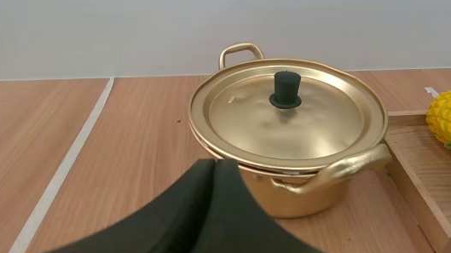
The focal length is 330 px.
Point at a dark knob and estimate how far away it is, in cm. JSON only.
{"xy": [285, 98], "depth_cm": 27.8}
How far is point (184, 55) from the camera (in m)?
0.478
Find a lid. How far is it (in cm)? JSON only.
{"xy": [306, 117], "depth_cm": 27.0}
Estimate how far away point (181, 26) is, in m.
0.455
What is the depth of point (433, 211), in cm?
25.2
